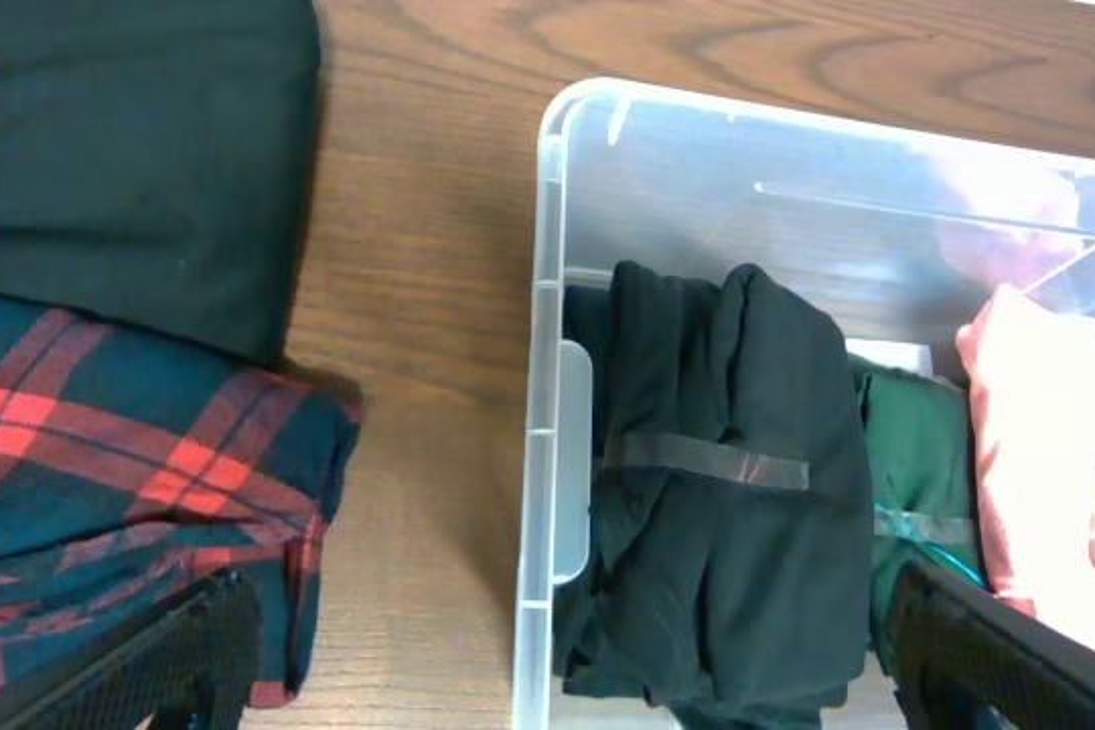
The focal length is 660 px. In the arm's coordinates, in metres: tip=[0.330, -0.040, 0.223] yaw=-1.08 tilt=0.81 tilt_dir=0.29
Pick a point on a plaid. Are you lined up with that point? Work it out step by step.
Plaid: pixel (124, 465)
Going straight down, the gripper lands at: (460, 593)
Offset right in the image ≈ -0.135 m
Offset up in the image ≈ 0.046 m
Image right, in the arm's axes = (cos(yaw), sin(yaw)) = (cos(-1.08), sin(-1.08)) = (0.471, -0.882)
Image up, in the arm's axes = (-sin(yaw), cos(yaw)) = (0.882, 0.471)
Move = offset right × image right + offset up × image up = -0.135 × (0.471, -0.882) + 0.046 × (0.882, 0.471) = (-0.023, 0.141) m
New position = tip + move = (0.330, -0.040) + (-0.023, 0.141) = (0.307, 0.101) m
Distance to move = √((-0.023)² + 0.141²) = 0.143 m
Lined up (within 0.02 m)? 0.143 ≥ 0.02, so no
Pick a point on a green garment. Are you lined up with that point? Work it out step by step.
Green garment: pixel (913, 408)
Going straight down, the gripper lands at: (460, 593)
Offset right in the image ≈ 0.203 m
Offset up in the image ≈ 0.083 m
Image right, in the arm's axes = (cos(yaw), sin(yaw)) = (cos(-1.08), sin(-1.08)) = (0.471, -0.882)
Image up, in the arm's axes = (-sin(yaw), cos(yaw)) = (0.882, 0.471)
Move = offset right × image right + offset up × image up = 0.203 × (0.471, -0.882) + 0.083 × (0.882, 0.471) = (0.169, -0.140) m
New position = tip + move = (0.330, -0.040) + (0.169, -0.140) = (0.499, -0.180) m
Distance to move = √(0.169² + (-0.140)²) = 0.219 m
Lined up (within 0.02 m)? 0.219 ≥ 0.02, so no
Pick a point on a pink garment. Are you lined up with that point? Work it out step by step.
Pink garment: pixel (1089, 516)
Going straight down, the gripper lands at: (460, 593)
Offset right in the image ≈ 0.284 m
Offset up in the image ≈ 0.034 m
Image right, in the arm's axes = (cos(yaw), sin(yaw)) = (cos(-1.08), sin(-1.08)) = (0.471, -0.882)
Image up, in the arm's axes = (-sin(yaw), cos(yaw)) = (0.882, 0.471)
Move = offset right × image right + offset up × image up = 0.284 × (0.471, -0.882) + 0.034 × (0.882, 0.471) = (0.164, -0.234) m
New position = tip + move = (0.330, -0.040) + (0.164, -0.234) = (0.494, -0.274) m
Distance to move = √(0.164² + (-0.234)²) = 0.286 m
Lined up (within 0.02 m)? 0.286 ≥ 0.02, so no
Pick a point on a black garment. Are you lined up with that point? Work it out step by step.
Black garment: pixel (710, 611)
Going straight down, the gripper lands at: (460, 593)
Offset right in the image ≈ 0.083 m
Offset up in the image ≈ -0.006 m
Image right, in the arm's axes = (cos(yaw), sin(yaw)) = (cos(-1.08), sin(-1.08)) = (0.471, -0.882)
Image up, in the arm's axes = (-sin(yaw), cos(yaw)) = (0.882, 0.471)
Move = offset right × image right + offset up × image up = 0.083 × (0.471, -0.882) + (-0.006) × (0.882, 0.471) = (0.034, -0.076) m
New position = tip + move = (0.330, -0.040) + (0.034, -0.076) = (0.364, -0.116) m
Distance to move = √(0.034² + (-0.076)²) = 0.083 m
Lined up (within 0.02 m)? 0.083 ≥ 0.02, so no
